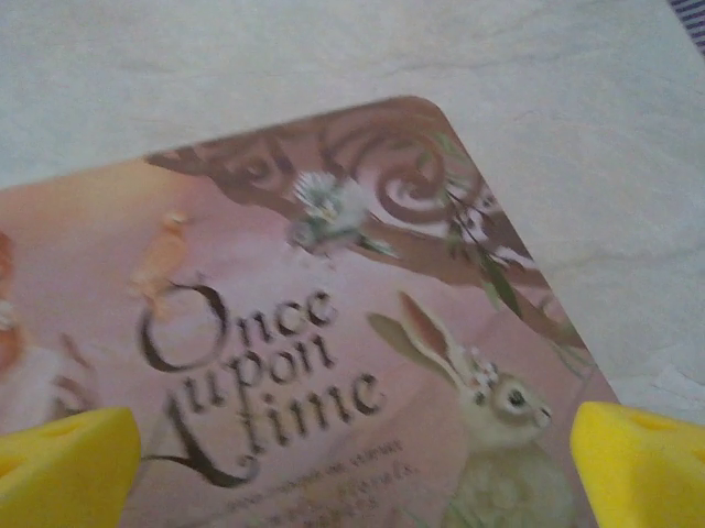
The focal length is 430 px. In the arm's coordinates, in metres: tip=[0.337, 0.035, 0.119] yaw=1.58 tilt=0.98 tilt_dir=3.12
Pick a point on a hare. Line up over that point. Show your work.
Hare: pixel (495, 407)
Spot straight below the gripper: (350, 442)
Error right in the image ≈ 0.039 m
Error up in the image ≈ 0.009 m
Image right, in the arm's axes = (cos(yaw), sin(yaw)) = (cos(1.58), sin(1.58)) = (-0.009, 1.000)
Image up, in the arm's axes = (-sin(yaw), cos(yaw)) = (-1.000, -0.009)
Move = error right × image right + error up × image up = 0.039 × (-0.009, 1.000) + 0.009 × (-1.000, -0.009) = (-0.009, 0.039) m
New position = tip + move = (0.337, 0.035) + (-0.009, 0.039) = (0.328, 0.074) m
Length of the move = √((-0.009)² + 0.039²) = 0.040 m
Lined up before the move (within 0.02 m)? 0.040 ≥ 0.02, so no
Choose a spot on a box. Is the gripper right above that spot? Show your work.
Box: pixel (331, 330)
Spot straight below the gripper: (350, 442)
Error right in the image ≈ -0.006 m
Error up in the image ≈ 0.030 m
Image right, in the arm's axes = (cos(yaw), sin(yaw)) = (cos(1.58), sin(1.58)) = (-0.009, 1.000)
Image up, in the arm's axes = (-sin(yaw), cos(yaw)) = (-1.000, -0.009)
Move = error right × image right + error up × image up = -0.006 × (-0.009, 1.000) + 0.030 × (-1.000, -0.009) = (-0.030, -0.006) m
New position = tip + move = (0.337, 0.035) + (-0.030, -0.006) = (0.307, 0.029) m
Length of the move = √((-0.030)² + (-0.006)²) = 0.031 m
Lined up (within 0.02 m)? 0.031 ≥ 0.02, so no
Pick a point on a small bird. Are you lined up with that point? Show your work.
Small bird: pixel (326, 208)
Spot straight below the gripper: (350, 442)
Error right in the image ≈ -0.008 m
Error up in the image ≈ 0.073 m
Image right, in the arm's axes = (cos(yaw), sin(yaw)) = (cos(1.58), sin(1.58)) = (-0.009, 1.000)
Image up, in the arm's axes = (-sin(yaw), cos(yaw)) = (-1.000, -0.009)
Move = error right × image right + error up × image up = -0.008 × (-0.009, 1.000) + 0.073 × (-1.000, -0.009) = (-0.073, -0.009) m
New position = tip + move = (0.337, 0.035) + (-0.073, -0.009) = (0.264, 0.026) m
Length of the move = √((-0.073)² + (-0.009)²) = 0.074 m
Lined up (within 0.02 m)? 0.074 ≥ 0.02, so no
